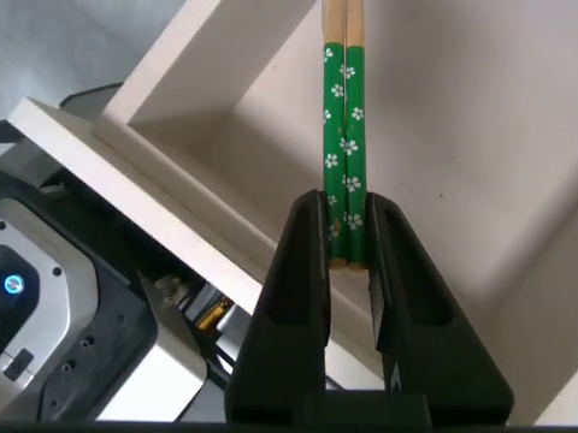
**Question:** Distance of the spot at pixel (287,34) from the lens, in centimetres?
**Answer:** 38.9 cm

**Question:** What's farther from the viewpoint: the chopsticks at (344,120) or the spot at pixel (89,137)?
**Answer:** the spot at pixel (89,137)

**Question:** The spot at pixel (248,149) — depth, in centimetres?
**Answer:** 39.7 cm

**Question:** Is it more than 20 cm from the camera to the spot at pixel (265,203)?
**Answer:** yes

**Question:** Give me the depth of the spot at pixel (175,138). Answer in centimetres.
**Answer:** 33.8 cm

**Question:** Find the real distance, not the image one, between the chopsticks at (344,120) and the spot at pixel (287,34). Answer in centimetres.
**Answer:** 28.8 cm

